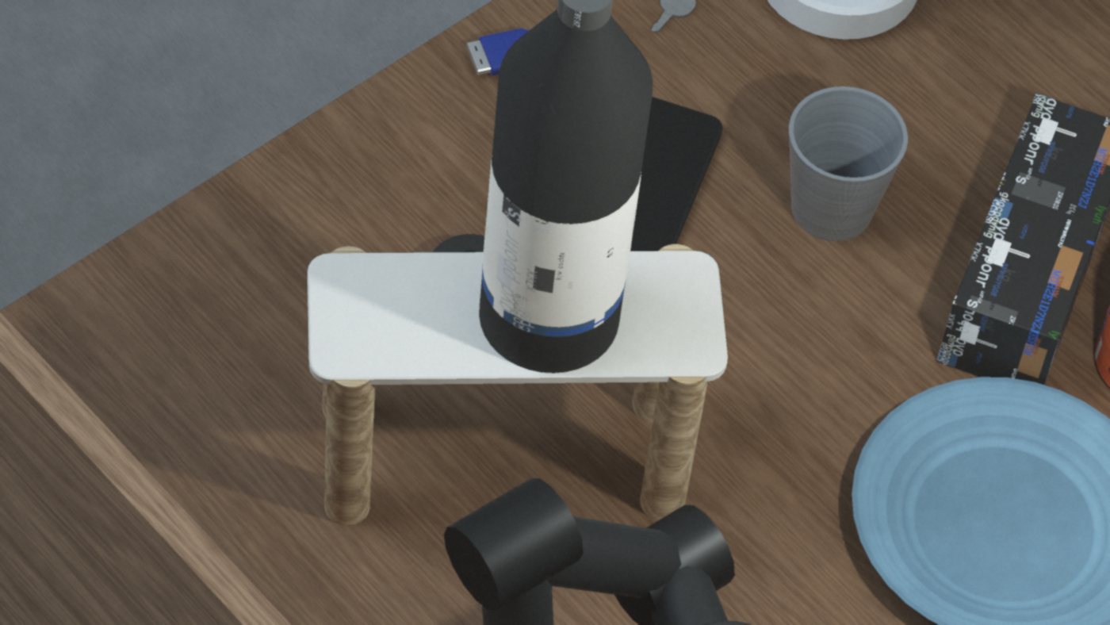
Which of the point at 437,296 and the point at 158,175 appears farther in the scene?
the point at 158,175

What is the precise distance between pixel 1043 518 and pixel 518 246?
0.458 meters

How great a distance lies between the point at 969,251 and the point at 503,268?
47.0cm

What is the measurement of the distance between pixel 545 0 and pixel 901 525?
499mm

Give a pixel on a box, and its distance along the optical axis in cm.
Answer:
(1033, 247), 232.3 cm

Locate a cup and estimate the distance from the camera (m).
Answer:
(842, 159), 2.418 m

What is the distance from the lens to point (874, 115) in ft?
7.803

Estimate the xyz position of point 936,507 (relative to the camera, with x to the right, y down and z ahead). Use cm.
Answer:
(25.2, 12.8, 227.9)

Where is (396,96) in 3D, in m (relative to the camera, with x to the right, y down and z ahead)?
(-0.113, -0.153, 2.451)

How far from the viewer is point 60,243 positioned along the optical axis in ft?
11.113

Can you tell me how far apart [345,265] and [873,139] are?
16.89 inches

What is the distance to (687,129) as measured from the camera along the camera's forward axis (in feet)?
8.006

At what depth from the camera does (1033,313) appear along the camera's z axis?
7.519ft

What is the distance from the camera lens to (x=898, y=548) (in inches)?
88.58

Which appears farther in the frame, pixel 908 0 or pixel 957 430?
pixel 908 0

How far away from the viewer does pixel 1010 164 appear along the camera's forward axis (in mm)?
2362

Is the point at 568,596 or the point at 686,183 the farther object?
the point at 686,183

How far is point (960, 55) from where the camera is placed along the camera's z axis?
250.6cm

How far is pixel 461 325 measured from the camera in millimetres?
2143
